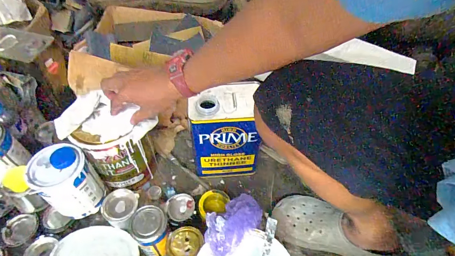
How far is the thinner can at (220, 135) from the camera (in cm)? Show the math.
Opposite edges: (225, 84), (225, 176)
True size ≈ 22.0 cm
Apparent size = 176 - 84 = 92 px
Focal length ≈ 280 px
Depth = focal length × true size / apparent size = 280 × 22.0 / 92 = 67.0 cm
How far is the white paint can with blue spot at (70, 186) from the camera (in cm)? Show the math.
Opposite edges: (32, 156), (100, 206)
True size ≈ 17.7 cm
Apparent size = √((100 - 32)² + (206 - 156)²) = 84 px
Depth = focal length × true size / apparent size = 280 × 17.7 / 84 = 59.0 cm
